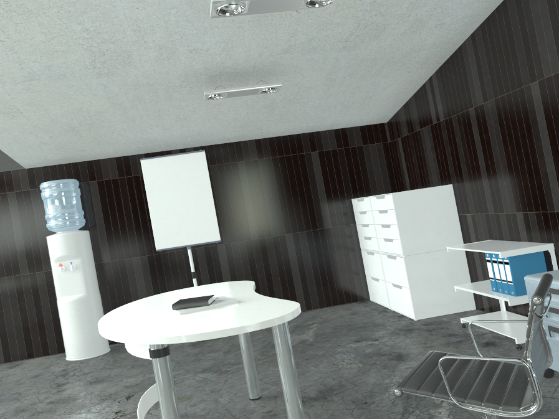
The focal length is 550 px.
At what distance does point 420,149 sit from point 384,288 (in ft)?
4.84

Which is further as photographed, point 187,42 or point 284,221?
point 284,221

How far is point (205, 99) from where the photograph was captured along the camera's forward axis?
4.36 m

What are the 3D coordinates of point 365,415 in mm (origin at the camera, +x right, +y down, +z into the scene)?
(469, 1125, 3046)

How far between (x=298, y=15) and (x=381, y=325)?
2851mm

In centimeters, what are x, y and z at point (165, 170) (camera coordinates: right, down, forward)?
(-117, -40, 562)

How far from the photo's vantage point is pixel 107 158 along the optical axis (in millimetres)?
5921

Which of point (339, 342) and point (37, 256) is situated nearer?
point (339, 342)

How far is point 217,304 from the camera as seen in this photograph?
106 inches

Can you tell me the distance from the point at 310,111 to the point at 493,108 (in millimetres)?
1868

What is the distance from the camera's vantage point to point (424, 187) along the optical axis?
573 centimetres

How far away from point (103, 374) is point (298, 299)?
7.56ft

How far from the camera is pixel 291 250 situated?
620 cm

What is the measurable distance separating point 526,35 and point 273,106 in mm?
2283

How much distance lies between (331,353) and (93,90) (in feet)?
8.99

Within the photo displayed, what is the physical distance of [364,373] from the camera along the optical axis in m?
3.76

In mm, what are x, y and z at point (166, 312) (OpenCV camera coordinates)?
(-566, 516, 2773)

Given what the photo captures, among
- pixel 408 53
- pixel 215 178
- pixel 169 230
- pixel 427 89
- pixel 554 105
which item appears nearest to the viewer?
pixel 554 105

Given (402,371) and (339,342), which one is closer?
(402,371)

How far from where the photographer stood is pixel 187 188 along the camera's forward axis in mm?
5638

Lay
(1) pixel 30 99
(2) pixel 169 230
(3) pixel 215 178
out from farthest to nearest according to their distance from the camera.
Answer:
(3) pixel 215 178 > (2) pixel 169 230 > (1) pixel 30 99

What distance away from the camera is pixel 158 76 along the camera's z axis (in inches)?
163

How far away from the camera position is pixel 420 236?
503 cm
